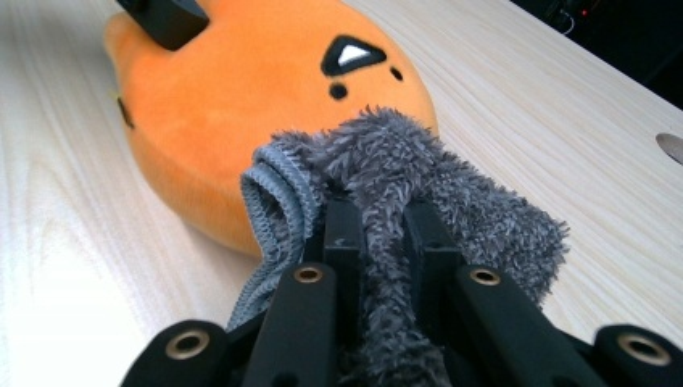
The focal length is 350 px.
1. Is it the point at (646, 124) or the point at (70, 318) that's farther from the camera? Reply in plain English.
The point at (646, 124) is the farther one.
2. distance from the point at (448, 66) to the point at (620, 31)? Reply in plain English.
1.661 metres
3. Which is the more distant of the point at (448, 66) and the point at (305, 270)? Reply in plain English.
The more distant is the point at (448, 66).
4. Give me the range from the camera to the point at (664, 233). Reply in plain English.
0.241 metres from the camera.
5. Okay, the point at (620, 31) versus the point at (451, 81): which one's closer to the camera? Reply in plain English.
The point at (451, 81) is closer.
